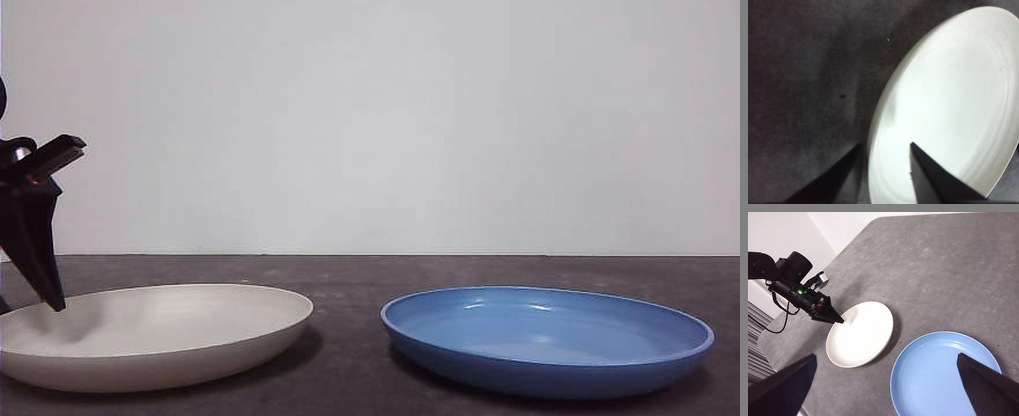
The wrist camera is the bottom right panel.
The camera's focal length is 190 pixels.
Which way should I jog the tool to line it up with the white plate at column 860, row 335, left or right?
left
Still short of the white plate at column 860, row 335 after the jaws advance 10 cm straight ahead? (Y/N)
Y
